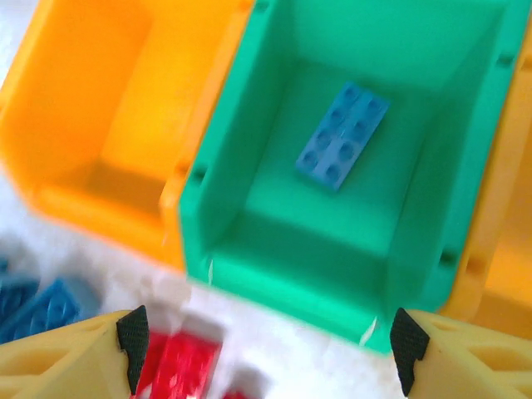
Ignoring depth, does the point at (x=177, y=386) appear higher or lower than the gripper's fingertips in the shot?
In the shot, the point at (x=177, y=386) appears lower than the gripper's fingertips.

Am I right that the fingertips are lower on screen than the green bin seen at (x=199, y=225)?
Yes.

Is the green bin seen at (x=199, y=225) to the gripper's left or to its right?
Left, no doubt.

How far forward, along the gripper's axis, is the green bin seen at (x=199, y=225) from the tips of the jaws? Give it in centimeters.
Around 6.9 centimeters forward.

